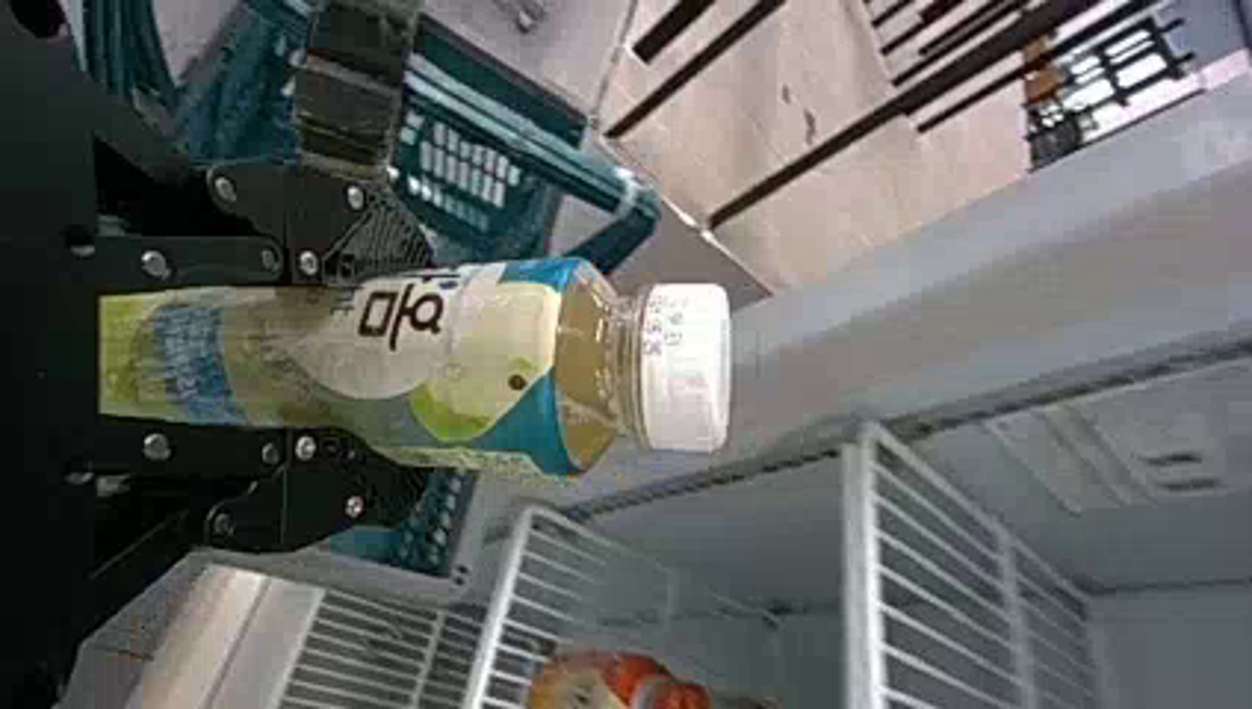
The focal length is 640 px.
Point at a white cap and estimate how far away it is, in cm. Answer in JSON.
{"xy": [683, 341], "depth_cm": 14.2}
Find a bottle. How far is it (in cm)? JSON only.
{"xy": [488, 367], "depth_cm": 13.7}
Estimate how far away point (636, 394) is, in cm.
14.3
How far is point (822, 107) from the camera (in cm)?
202.8
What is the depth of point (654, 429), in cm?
14.3
